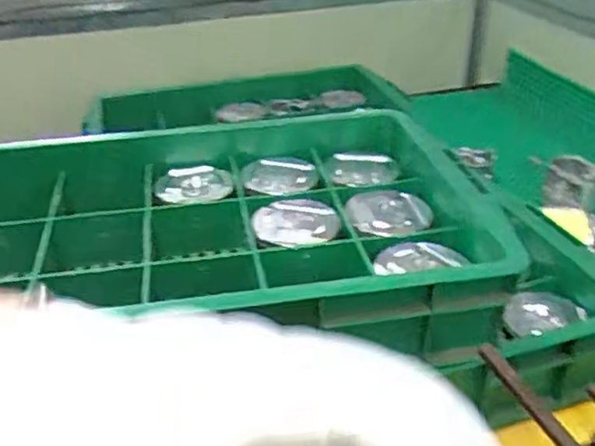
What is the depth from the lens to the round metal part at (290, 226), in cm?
59.7
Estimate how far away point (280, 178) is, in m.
0.662
